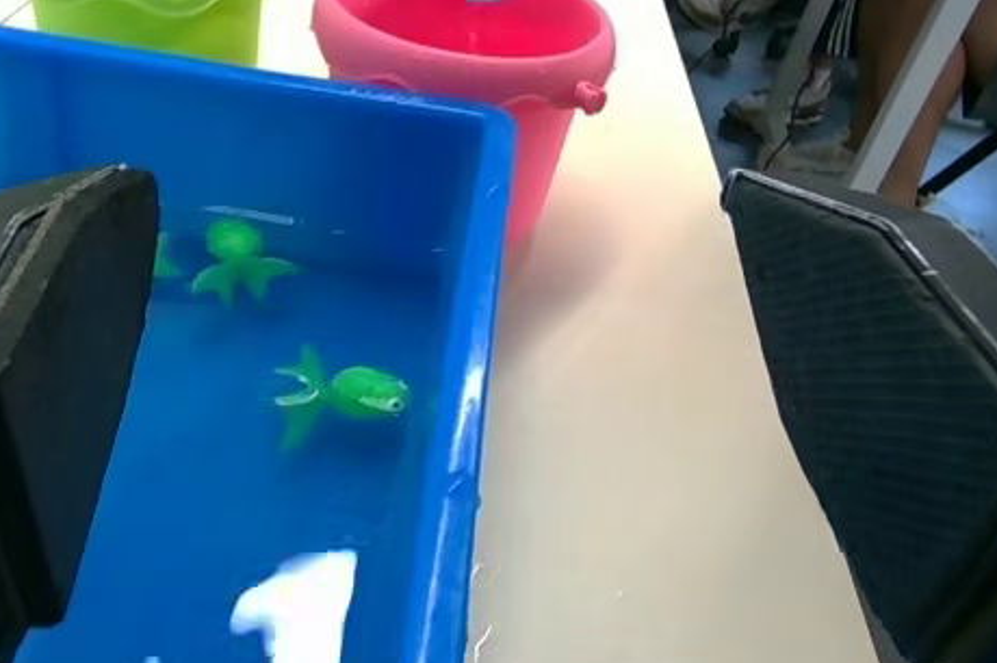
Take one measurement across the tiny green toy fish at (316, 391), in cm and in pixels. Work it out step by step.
Physical size ≈ 3.3 cm
Opposite edges: (277, 404), (383, 371)
Size in pixels = sqrt((383 - 277)^2 + (404 - 371)^2) = 111 px
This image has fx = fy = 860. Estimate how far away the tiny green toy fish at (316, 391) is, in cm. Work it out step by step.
Depth = focal length * physical size / size in pixels = 860 * 3.3 / 111 = 25.6 cm
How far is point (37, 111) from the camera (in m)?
0.293
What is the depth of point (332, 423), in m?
0.245
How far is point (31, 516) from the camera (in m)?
0.064
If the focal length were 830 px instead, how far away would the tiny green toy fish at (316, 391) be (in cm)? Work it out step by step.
Depth = focal length * physical size / size in pixels = 830 * 3.3 / 111 = 24.7 cm
